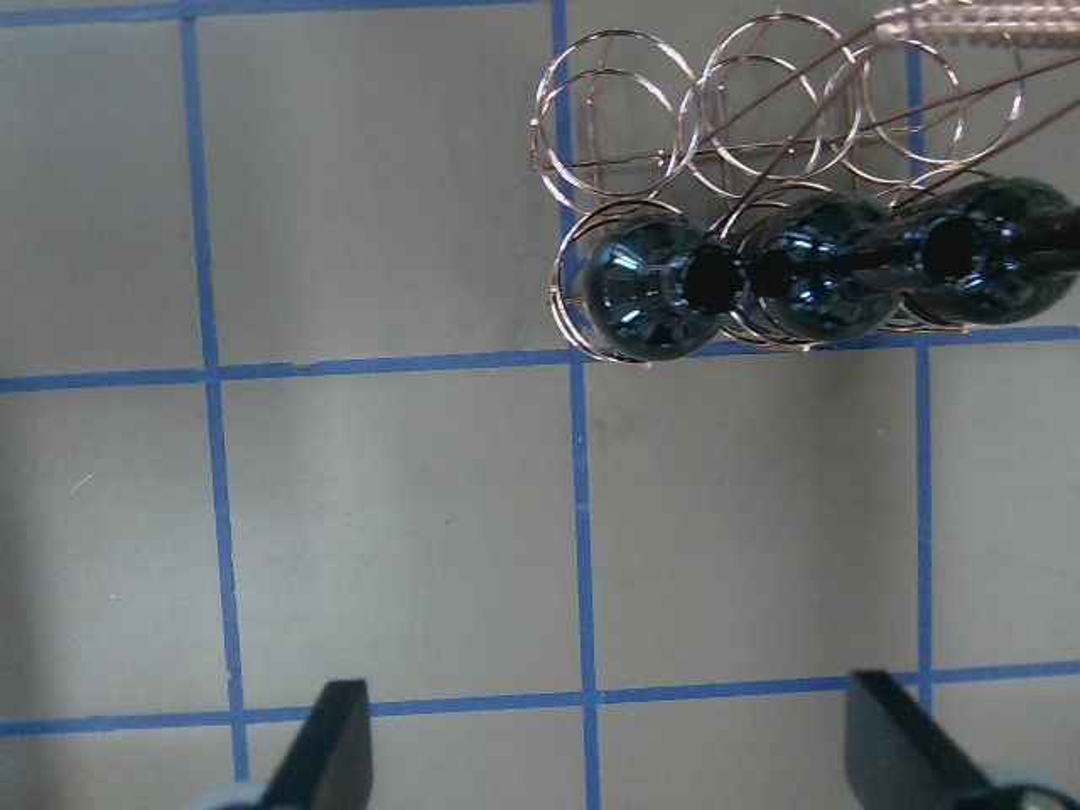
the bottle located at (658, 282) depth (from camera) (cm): 28.8
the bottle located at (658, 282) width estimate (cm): 6.8
